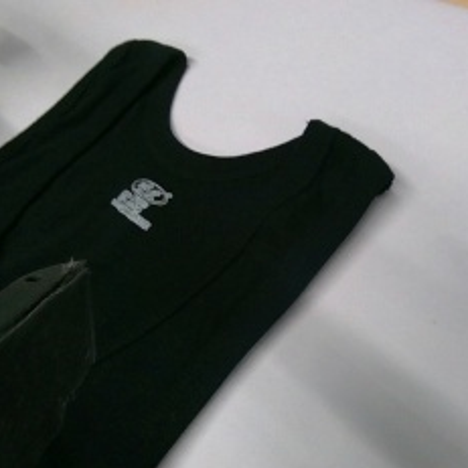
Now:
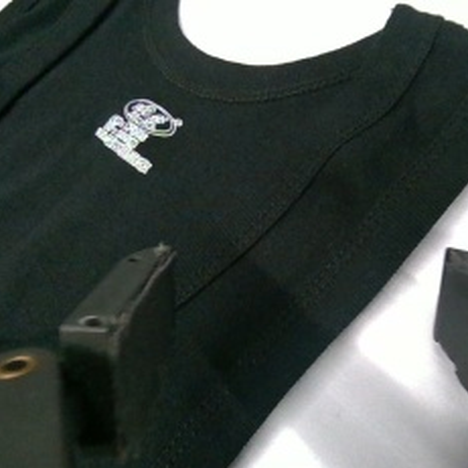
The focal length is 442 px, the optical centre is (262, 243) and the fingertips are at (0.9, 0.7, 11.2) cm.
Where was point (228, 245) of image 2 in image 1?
[200, 276]
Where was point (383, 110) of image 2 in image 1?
[301, 188]
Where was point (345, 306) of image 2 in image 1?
[262, 323]
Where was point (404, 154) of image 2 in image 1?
[312, 217]
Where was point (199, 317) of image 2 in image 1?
[166, 337]
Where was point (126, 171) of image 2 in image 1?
[133, 229]
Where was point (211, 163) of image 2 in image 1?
[191, 223]
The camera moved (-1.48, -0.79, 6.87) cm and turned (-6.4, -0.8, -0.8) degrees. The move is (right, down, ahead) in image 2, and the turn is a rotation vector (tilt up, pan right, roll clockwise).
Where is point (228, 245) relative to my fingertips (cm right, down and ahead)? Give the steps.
Same point in image 1: (200, 276)
Lens distortion: small
Corrected for the turn = (200, 276) rotated by (6.4, 0.8, 0.8) degrees = (206, 226)
Shift in x = 206 - 228 = -22 px
Pixels from centre = 206 - 262 = -56 px
Depth = (focal length × move right - pixels from centre × move ahead) / shift = (442 × (-1.48) - (-56) × 6.87) / (-22) = (-654.16 - (-384.72)) / (-22) = -269.44 / (-22) = 12.2 cm
Right of the camera = (x - centre x) × depth / focal length = (228 - 262) × 12.2 / 442 = -0.9 cm
Down from the camera = (y - centre y) × depth / focal length = (245 - 243) × 12.2 / 442 = 0.1 cm
Offset = (right, down, depth) - fingertips = (-0.9, 0.1, 12.2) - (0.9, 0.7, 11.2) = (-1.8, -0.6, 1.0) cm
Would closing now pinch that exact spot? maybe
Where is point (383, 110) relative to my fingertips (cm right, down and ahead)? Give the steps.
Same point in image 1: (301, 188)
Lens distortion: small
Corrected for the turn = (301, 188) rotated by (6.4, 0.8, 0.8) degrees = (309, 137)
Shift in x = 309 - 383 = -74 px
Pixels from centre = 309 - 262 = 47 px
Depth = (focal length × move right - pixels from centre × move ahead) / shift = (442 × (-1.48) - 47 × 6.87) / (-74) = (-654.16 - 322.89) / (-74) = -977.05 / (-74) = 13.2 cm
Right of the camera = (x - centre x) × depth / focal length = (383 - 262) × 13.2 / 442 = 3.6 cm
Down from the camera = (y - centre y) × depth / focal length = (110 - 243) × 13.2 / 442 = -4.0 cm
Offset = (right, down, depth) - fingertips = (3.6, -4.0, 13.2) - (0.9, 0.7, 11.2) = (2.7, -4.7, 2.0) cm
Would closing now pinch that exact spot? no
